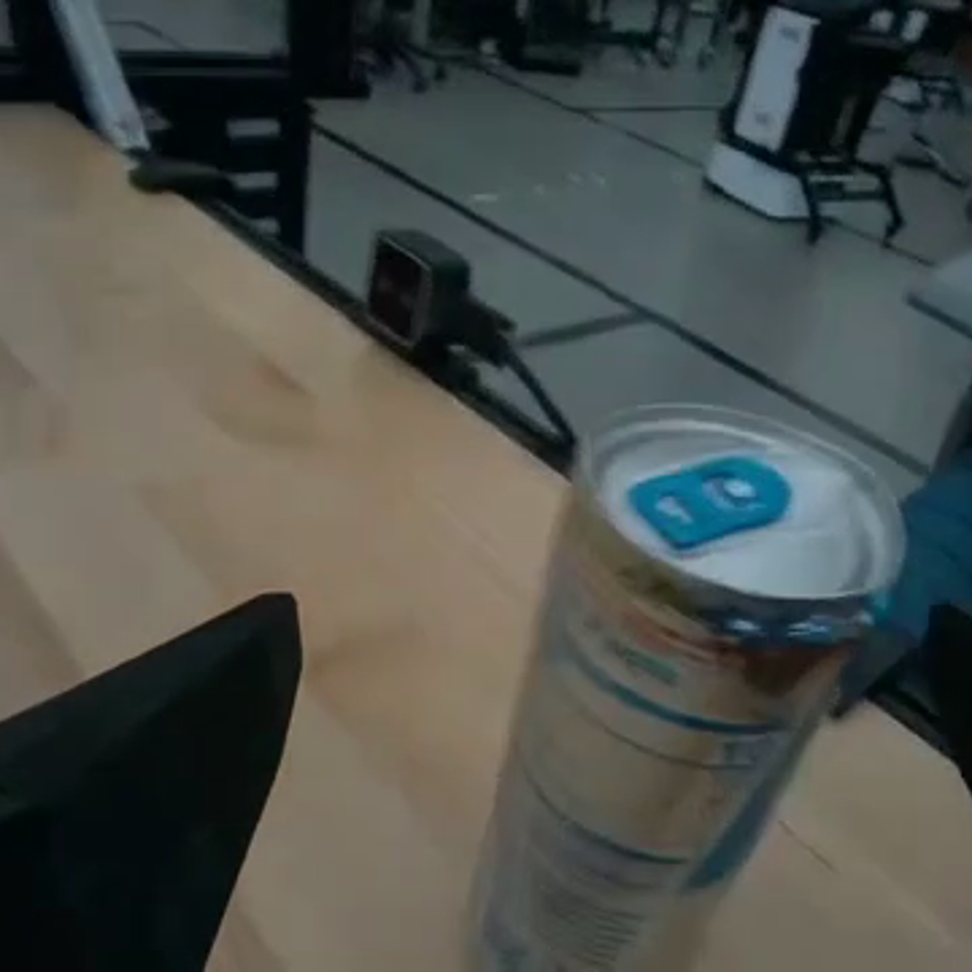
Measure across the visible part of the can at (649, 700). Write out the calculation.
Physical size ≈ 4.9 cm
Edges: (527, 672), (809, 738)
Size in the image = √((809 - 527)² + (738 - 672)²) = 290 px
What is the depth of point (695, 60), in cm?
567.6
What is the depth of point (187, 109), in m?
0.722
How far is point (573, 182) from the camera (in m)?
3.606
